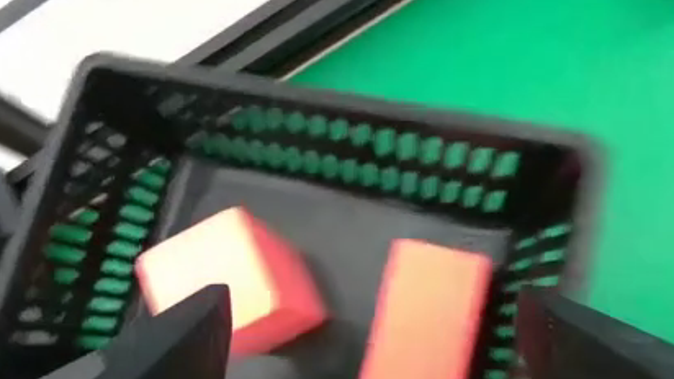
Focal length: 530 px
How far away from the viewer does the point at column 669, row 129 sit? 182 millimeters
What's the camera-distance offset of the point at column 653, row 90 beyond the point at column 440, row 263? 32 millimeters
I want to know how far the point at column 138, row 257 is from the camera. 202 millimeters
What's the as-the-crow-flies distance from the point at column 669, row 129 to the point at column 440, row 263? 96 millimeters
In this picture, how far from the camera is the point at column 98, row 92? 175 millimeters
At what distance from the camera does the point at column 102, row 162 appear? 181 millimeters
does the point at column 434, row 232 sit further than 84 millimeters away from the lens yep
